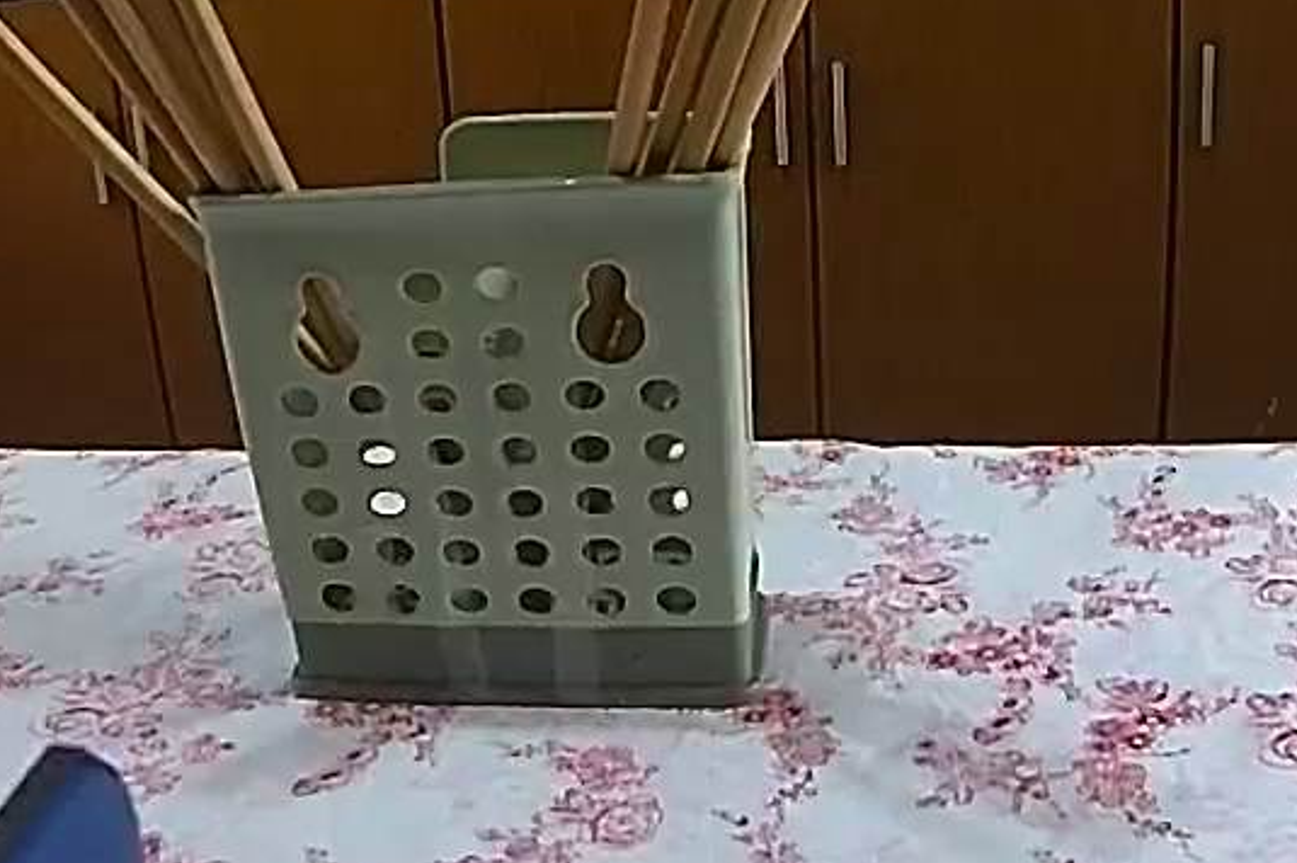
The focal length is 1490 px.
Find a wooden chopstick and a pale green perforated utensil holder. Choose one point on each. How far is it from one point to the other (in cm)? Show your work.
Wooden chopstick: at (648, 32), depth ≈ 30.1 cm
Pale green perforated utensil holder: at (515, 490), depth ≈ 36.2 cm
Difference across the image ≈ 10.6 cm
Depth difference = 36.2 − 30.1 = 6.1 cm
Total distance = √(difference across the image² + depth difference²) = √(10.6² + 6.1²) = 12.2 cm
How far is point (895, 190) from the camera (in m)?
1.512
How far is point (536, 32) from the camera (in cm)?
147.1
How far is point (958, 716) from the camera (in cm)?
36.9
